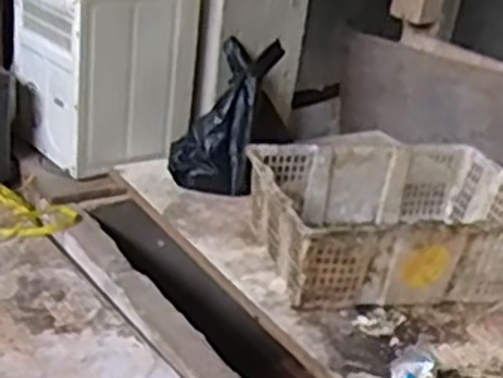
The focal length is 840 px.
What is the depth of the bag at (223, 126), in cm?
175.9
